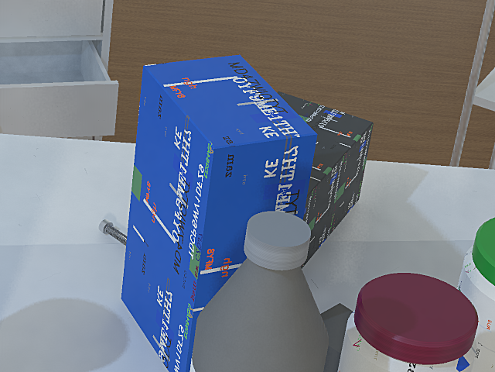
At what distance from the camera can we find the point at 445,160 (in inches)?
117.38

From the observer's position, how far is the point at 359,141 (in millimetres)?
1028

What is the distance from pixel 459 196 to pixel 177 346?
330 mm

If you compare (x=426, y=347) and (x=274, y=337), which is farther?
(x=426, y=347)

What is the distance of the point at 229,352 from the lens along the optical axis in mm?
677

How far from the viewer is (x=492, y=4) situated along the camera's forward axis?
75.97 inches

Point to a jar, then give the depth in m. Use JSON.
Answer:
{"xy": [410, 327], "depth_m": 0.744}

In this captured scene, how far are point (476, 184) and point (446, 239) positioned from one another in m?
0.091

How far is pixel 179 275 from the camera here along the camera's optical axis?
847mm

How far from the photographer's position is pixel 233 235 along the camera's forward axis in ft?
2.689

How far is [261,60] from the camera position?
326.8 centimetres

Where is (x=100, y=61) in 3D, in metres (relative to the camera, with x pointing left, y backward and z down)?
(0.272, -2.668, -0.229)

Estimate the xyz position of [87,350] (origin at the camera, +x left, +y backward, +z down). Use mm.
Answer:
(99, -893, 102)

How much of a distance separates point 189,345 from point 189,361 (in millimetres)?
13

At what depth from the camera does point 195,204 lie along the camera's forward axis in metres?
0.813

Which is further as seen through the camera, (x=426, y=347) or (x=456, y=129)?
(x=456, y=129)

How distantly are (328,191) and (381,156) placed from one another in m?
1.978

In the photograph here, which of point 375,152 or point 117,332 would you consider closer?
point 117,332
